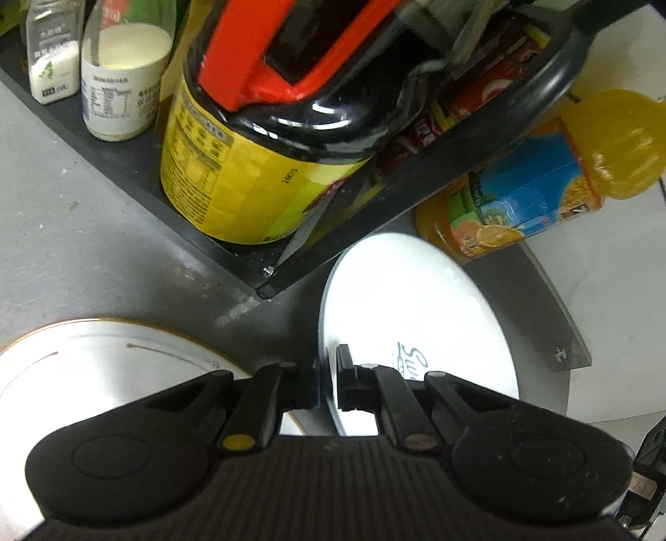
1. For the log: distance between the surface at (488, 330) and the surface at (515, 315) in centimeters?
~15.1 centimeters
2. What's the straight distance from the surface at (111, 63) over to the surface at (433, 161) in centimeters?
~16.2 centimeters
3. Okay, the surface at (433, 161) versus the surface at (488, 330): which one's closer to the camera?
the surface at (433, 161)
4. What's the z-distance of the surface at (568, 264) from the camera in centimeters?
~31.3 centimeters
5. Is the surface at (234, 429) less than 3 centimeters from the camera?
no
